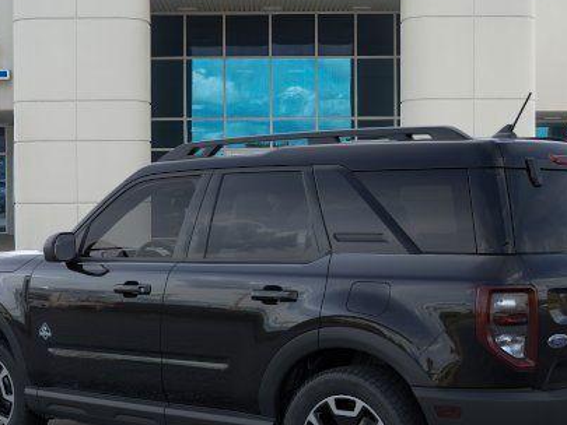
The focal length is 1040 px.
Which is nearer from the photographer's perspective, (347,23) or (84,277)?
(84,277)

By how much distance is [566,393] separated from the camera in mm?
4473

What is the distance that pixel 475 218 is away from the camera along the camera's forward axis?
15.0 feet

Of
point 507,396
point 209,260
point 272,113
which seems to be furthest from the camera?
point 272,113

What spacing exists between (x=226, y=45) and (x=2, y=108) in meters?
5.52

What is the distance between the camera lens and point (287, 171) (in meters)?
5.33

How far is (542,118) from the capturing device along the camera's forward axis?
2802 centimetres

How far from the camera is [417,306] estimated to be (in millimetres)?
4575

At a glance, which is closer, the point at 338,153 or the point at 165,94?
the point at 338,153

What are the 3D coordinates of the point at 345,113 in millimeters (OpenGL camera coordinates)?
(1511, 2415, -25535)

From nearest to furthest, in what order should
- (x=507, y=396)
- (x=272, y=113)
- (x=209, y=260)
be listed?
1. (x=507, y=396)
2. (x=209, y=260)
3. (x=272, y=113)

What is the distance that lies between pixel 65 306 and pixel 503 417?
2725 millimetres

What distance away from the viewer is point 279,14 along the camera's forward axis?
25520 mm

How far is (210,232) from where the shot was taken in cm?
554

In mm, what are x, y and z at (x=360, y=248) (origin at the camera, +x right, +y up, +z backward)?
(364, -168, -4922)

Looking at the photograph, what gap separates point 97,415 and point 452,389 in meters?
2.27

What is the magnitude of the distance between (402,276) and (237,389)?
1.12 meters

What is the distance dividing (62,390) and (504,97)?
14.9 meters

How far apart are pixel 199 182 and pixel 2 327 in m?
1.61

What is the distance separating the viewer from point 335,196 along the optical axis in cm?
510

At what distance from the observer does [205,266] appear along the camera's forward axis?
5461 millimetres

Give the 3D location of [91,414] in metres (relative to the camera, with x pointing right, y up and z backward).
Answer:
(-1.07, -1.13, -5.86)
